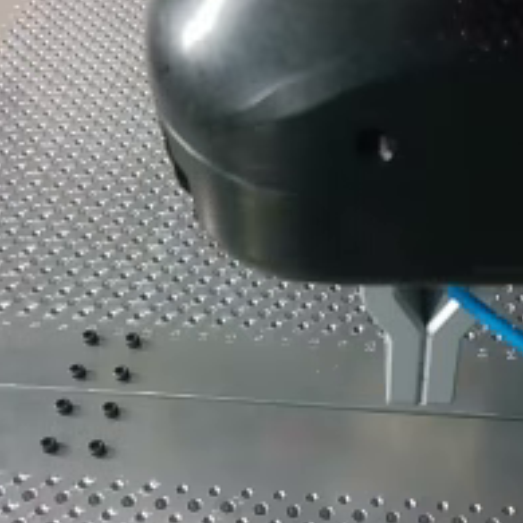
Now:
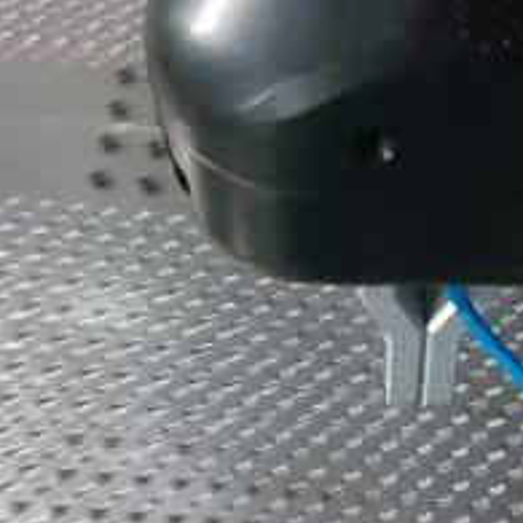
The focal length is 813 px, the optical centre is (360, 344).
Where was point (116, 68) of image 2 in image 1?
[85, 329]
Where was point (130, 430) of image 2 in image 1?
out of view
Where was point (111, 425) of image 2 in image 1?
out of view
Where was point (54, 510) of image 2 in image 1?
out of view
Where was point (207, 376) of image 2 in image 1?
out of view
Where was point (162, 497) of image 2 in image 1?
out of view
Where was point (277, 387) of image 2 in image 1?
out of view
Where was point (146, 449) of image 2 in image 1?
out of view
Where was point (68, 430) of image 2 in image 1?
out of view
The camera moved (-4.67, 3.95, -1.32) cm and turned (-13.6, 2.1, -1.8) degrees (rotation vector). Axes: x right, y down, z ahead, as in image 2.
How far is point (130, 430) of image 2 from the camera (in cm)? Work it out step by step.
Match in image 1: out of view, so can't triangulate
Depth by eye: about 44.9 cm
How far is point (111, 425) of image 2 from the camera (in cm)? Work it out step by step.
Match in image 1: out of view, so can't triangulate
Depth by eye: about 44.9 cm
